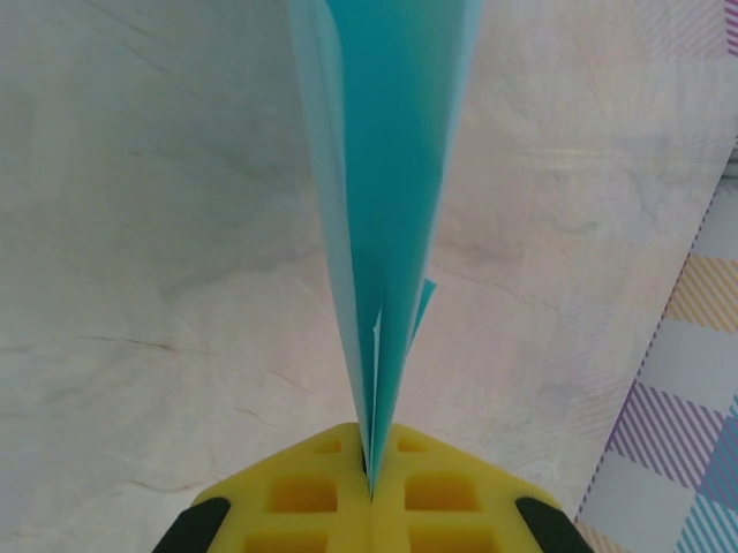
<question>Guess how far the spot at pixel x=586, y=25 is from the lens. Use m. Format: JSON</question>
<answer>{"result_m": 0.25}</answer>
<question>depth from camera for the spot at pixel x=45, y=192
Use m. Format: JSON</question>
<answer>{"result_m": 0.11}</answer>
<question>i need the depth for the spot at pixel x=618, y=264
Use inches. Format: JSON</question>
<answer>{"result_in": 15}</answer>
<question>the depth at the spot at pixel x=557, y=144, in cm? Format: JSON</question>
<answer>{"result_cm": 26}</answer>
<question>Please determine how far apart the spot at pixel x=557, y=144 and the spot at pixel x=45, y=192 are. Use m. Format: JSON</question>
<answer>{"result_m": 0.25}</answer>
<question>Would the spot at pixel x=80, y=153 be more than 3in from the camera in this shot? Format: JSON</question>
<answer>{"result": true}</answer>
